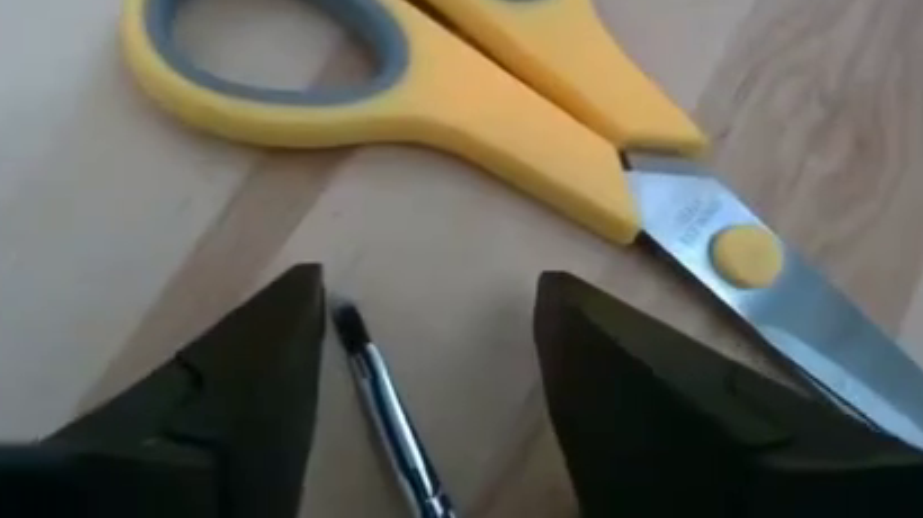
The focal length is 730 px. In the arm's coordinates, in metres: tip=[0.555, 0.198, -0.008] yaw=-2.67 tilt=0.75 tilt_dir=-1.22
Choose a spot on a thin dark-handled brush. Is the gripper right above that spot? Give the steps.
Thin dark-handled brush: at (386, 420)
Going straight down, the gripper lands at: (433, 297)
Gap right in the image ≈ -0.008 m
Gap up in the image ≈ -0.018 m
Image right, in the arm's axes = (cos(yaw), sin(yaw)) = (cos(-2.67), sin(-2.67)) = (-0.891, -0.454)
Image up, in the arm's axes = (-sin(yaw), cos(yaw)) = (0.454, -0.891)
Move = gap right × image right + gap up × image up = -0.008 × (-0.891, -0.454) + (-0.018) × (0.454, -0.891) = (-0.001, 0.020) m
New position = tip + move = (0.555, 0.198) + (-0.001, 0.020) = (0.554, 0.218) m
Distance to move = √((-0.001)² + 0.020²) = 0.02002 m
Lined up (within 0.02 m)? 0.02002 ≥ 0.02, so no
